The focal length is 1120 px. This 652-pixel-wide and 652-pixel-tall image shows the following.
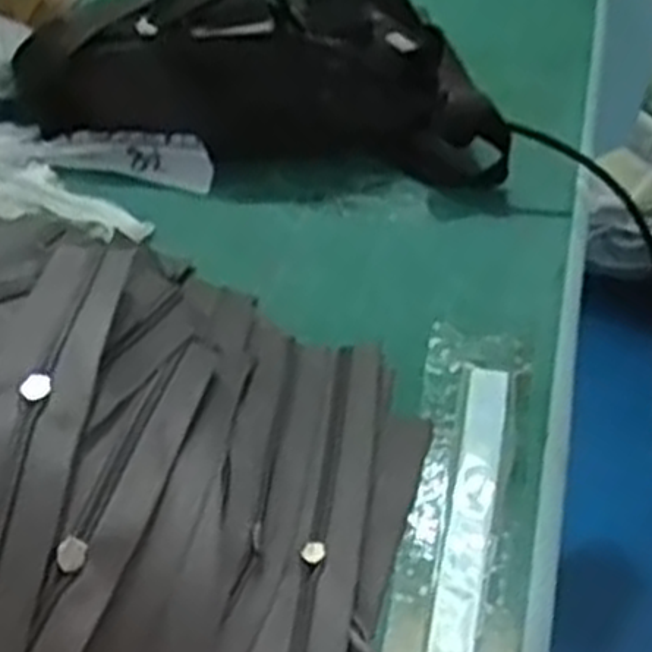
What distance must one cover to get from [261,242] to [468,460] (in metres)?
0.192

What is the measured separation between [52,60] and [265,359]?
26.5cm

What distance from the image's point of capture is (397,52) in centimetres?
72.0

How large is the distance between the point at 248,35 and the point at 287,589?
0.371 m

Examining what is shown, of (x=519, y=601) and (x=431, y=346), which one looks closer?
(x=519, y=601)

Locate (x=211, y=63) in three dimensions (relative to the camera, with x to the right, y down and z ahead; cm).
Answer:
(-7.1, -16.2, 69.9)

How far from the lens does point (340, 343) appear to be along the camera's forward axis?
593 mm

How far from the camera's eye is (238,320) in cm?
58.1

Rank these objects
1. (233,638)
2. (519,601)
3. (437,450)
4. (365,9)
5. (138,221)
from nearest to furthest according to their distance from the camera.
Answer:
1. (233,638)
2. (519,601)
3. (437,450)
4. (138,221)
5. (365,9)

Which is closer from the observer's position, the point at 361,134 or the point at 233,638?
the point at 233,638

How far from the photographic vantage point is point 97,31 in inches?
27.61

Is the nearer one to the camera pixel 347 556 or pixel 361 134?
pixel 347 556

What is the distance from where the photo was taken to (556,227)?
663mm

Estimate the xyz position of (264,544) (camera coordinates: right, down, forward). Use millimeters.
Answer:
(-26, 93, 473)

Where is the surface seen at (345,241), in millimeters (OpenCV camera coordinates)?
(11, -49, 646)

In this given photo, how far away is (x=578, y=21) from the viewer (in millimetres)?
947

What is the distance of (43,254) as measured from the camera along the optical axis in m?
0.510

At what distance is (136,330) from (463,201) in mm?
262

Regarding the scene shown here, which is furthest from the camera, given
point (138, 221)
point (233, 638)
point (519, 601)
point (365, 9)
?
point (365, 9)

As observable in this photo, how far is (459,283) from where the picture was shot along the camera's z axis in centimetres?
62.5

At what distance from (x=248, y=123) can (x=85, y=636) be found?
0.405m

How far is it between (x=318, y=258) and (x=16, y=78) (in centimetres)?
24.8

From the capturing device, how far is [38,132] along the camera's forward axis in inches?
28.53
